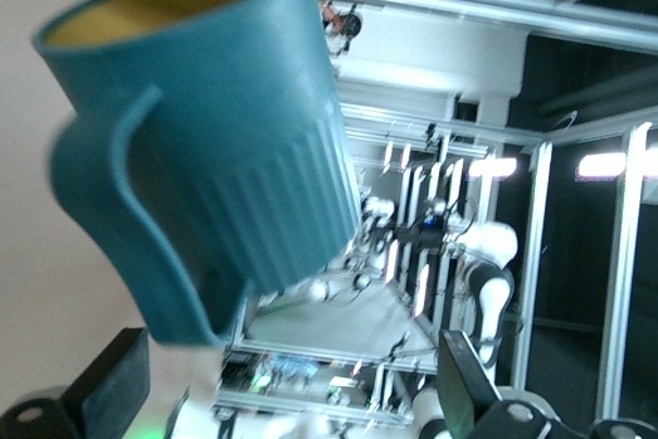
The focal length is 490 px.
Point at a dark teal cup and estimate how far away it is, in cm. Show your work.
Location: (201, 165)
Opposite edges: (53, 187), (342, 125)
Span in pixels = √((342 - 53)² + (187 - 125)²) = 296 px
True span ≈ 7.6 cm
Depth = focal length × true span / span in pixels = 490 × 7.6 / 296 = 12.6 cm
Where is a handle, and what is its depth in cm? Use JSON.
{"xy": [89, 179], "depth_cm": 10.7}
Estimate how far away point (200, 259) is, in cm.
13.6
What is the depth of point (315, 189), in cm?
13.7
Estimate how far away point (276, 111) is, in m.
0.12
